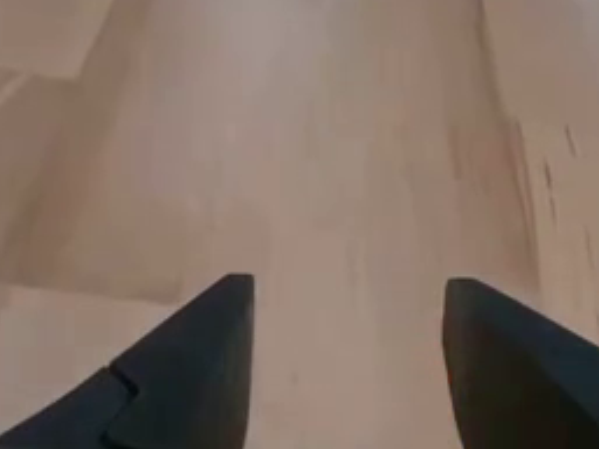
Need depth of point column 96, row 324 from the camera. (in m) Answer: 0.179 meters.
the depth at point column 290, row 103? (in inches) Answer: 9.5 inches.
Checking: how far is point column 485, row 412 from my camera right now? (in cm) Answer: 9.1 centimeters.
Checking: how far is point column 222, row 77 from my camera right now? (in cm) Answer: 24.6 centimeters.
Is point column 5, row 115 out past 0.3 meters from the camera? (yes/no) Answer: No.
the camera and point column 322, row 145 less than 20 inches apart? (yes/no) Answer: Yes.
